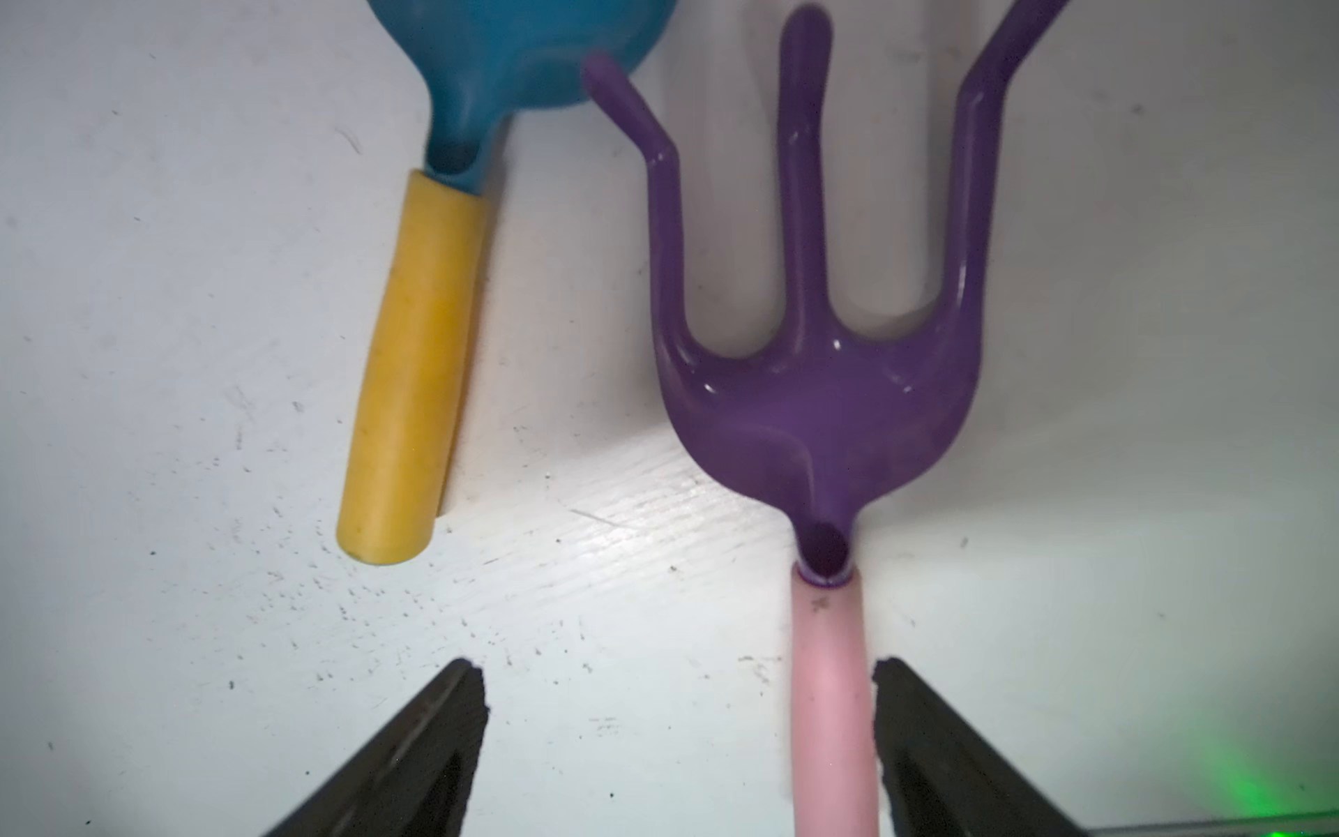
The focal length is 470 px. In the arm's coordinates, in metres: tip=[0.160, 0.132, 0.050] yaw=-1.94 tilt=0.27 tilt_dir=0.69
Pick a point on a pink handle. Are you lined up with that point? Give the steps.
Pink handle: at (834, 765)
Where the gripper would land: (709, 549)
Offset right in the picture: about 0.038 m
Offset up in the picture: about -0.045 m
Picture right, in the arm's axes = (cos(yaw), sin(yaw)) = (cos(-1.94), sin(-1.94)) = (-0.361, -0.933)
Picture up, in the arm's axes = (-sin(yaw), cos(yaw)) = (0.933, -0.361)
Move = offset right * picture right + offset up * picture up = 0.038 * (-0.361, -0.933) + (-0.045) * (0.933, -0.361) = (-0.056, -0.019) m
New position = tip + move = (0.160, 0.132) + (-0.056, -0.019) = (0.104, 0.113) m
Length of the move = sqrt((-0.056)^2 + (-0.019)^2) = 0.059 m
Lined up (within 0.02 m)? 0.059 >= 0.02, so no
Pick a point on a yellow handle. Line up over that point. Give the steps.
Yellow handle: at (420, 338)
Where the gripper would land: (709, 549)
Offset right in the picture: about -0.068 m
Offset up in the picture: about 0.057 m
Picture right, in the arm's axes = (cos(yaw), sin(yaw)) = (cos(-1.94), sin(-1.94)) = (-0.361, -0.933)
Picture up, in the arm's axes = (-sin(yaw), cos(yaw)) = (0.933, -0.361)
Move = offset right * picture right + offset up * picture up = -0.068 * (-0.361, -0.933) + 0.057 * (0.933, -0.361) = (0.078, 0.043) m
New position = tip + move = (0.160, 0.132) + (0.078, 0.043) = (0.238, 0.175) m
Length of the move = sqrt(0.078^2 + 0.043^2) = 0.089 m
Lined up already (within 0.02 m)? 0.089 >= 0.02, so no
